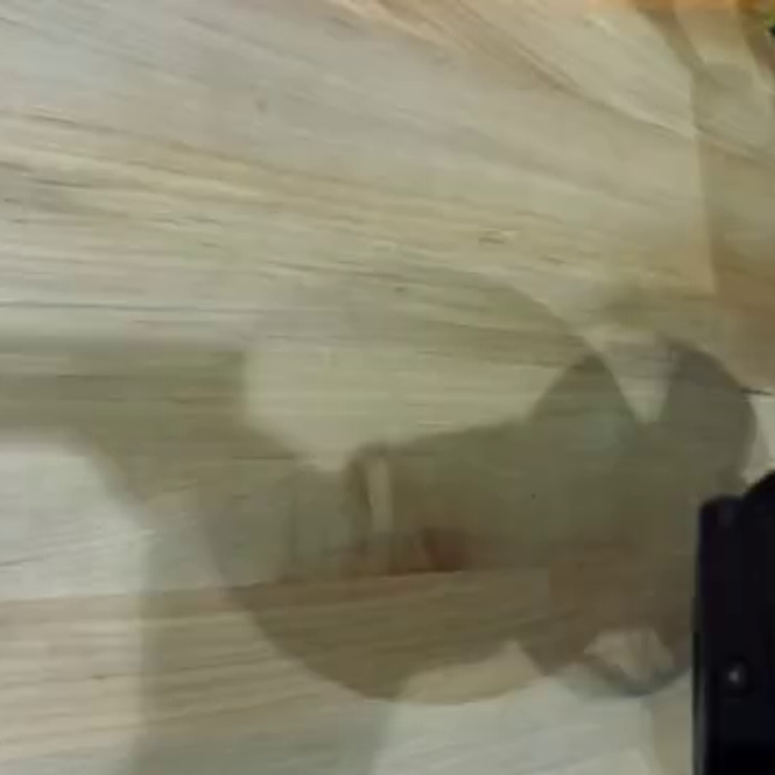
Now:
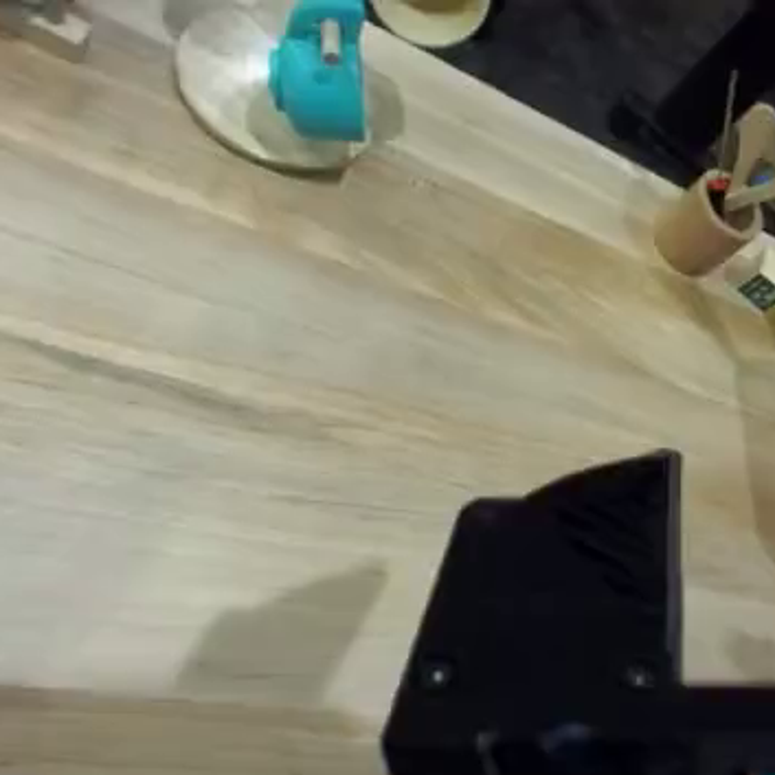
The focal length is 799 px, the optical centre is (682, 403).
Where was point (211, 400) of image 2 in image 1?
out of view
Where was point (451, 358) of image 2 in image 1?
[266, 71]
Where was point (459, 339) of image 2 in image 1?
[277, 38]
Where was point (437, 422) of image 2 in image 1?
[256, 174]
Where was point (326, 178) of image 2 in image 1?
out of view
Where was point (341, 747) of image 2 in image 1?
[171, 631]
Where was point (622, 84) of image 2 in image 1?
out of view
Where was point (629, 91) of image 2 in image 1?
out of view
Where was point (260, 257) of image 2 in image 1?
out of view
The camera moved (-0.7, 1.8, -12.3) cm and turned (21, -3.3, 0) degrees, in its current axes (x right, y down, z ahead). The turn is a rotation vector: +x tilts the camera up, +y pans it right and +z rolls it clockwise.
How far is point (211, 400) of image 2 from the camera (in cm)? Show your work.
Match in image 1: out of view, so can't triangulate
Estimated depth: about 37.9 cm
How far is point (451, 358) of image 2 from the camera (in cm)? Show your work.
Match in image 1: (266, 71)
Lens distortion: small
With the camera's turn undone = (266, 71) rotated by (-21, 3.3, 0) degrees = (352, 385)
Disparity in x = 352 - 451 = -99 px
Pixels from centre = 352 - 682 = -330 px
Depth = (focal length * move right - pixels from centre * move ahead) / disparity = (799 * (-0.7) - (-330) * (-12.3)) / (-99) = (-559.3 - 4059) / (-99) = -4618.3 / (-99) = 46.6 cm
